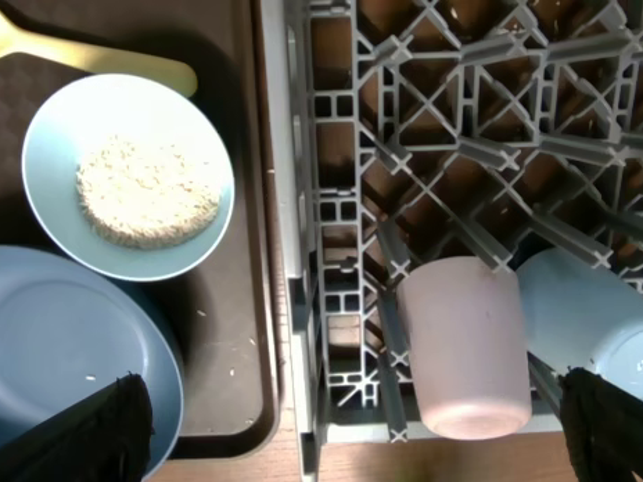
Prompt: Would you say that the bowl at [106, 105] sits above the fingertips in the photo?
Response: yes

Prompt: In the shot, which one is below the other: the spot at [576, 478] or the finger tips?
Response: the spot at [576, 478]

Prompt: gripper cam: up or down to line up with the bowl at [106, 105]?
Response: up

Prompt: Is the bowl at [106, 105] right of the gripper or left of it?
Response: left

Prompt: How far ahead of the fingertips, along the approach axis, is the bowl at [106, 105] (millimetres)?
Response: 197

